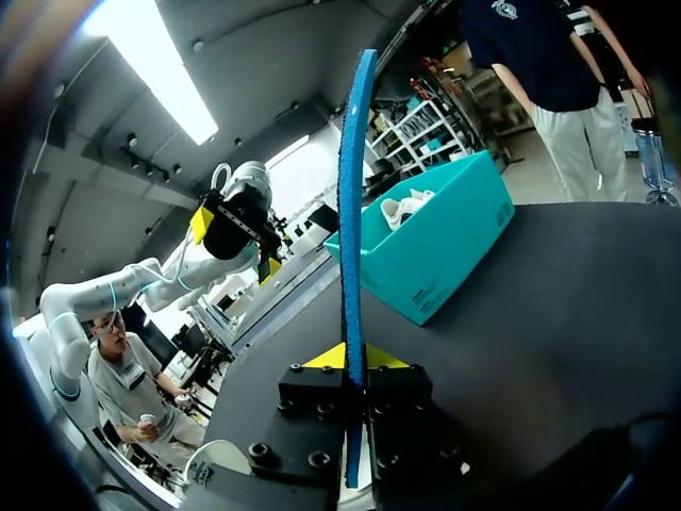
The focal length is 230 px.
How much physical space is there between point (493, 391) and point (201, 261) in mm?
615

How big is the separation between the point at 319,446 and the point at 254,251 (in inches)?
19.71

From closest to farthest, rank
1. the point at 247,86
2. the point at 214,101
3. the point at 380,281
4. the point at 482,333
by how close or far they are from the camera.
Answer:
the point at 482,333 < the point at 380,281 < the point at 214,101 < the point at 247,86

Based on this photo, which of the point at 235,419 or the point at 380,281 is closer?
the point at 380,281

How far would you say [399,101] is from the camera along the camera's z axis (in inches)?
108.86

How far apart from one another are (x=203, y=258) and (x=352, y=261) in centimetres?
54.2

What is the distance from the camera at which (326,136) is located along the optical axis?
14.604ft

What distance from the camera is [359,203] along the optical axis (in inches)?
2.91

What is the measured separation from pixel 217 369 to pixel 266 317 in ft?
12.81

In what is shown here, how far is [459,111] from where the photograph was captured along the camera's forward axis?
2.31 m

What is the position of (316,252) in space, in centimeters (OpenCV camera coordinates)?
(-29.2, -6.5, 158.1)

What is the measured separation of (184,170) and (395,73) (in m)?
4.06

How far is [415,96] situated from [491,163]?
3.11m

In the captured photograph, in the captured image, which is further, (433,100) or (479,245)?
(433,100)

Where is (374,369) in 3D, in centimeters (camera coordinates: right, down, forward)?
(0.7, 4.4, 8.4)

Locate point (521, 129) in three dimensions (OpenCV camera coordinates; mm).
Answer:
(3571, -2882, 3224)

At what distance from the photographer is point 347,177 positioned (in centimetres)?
7.1

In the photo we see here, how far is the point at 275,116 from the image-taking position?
3.90 meters

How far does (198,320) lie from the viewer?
165.0cm

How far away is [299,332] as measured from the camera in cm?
59.9

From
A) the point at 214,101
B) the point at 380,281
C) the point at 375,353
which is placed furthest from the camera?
the point at 214,101

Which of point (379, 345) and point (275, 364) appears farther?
point (275, 364)

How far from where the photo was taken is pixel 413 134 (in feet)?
10.69
